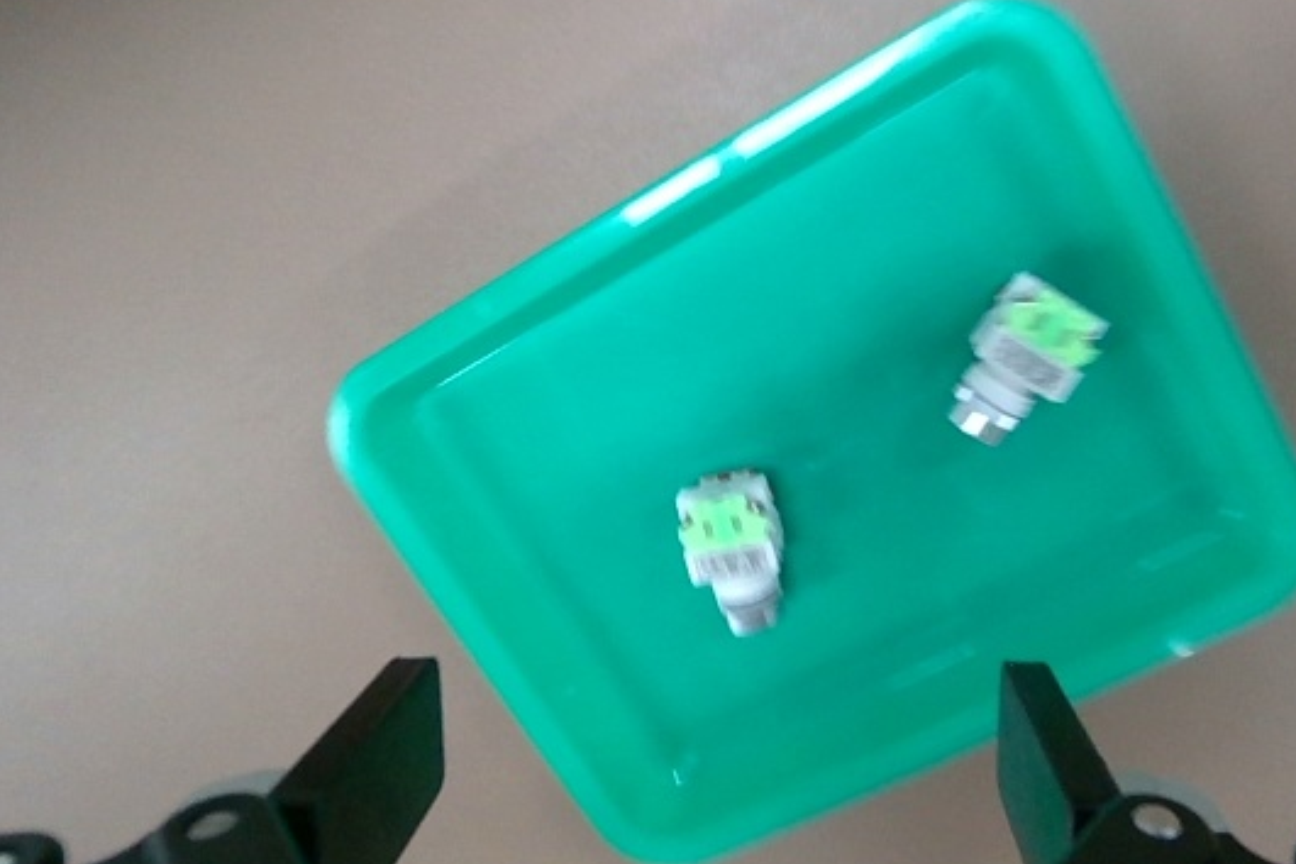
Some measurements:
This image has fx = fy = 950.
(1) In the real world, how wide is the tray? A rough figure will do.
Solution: Roughly 13 in.
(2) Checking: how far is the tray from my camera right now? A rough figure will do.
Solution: Somewhere near 16 in.
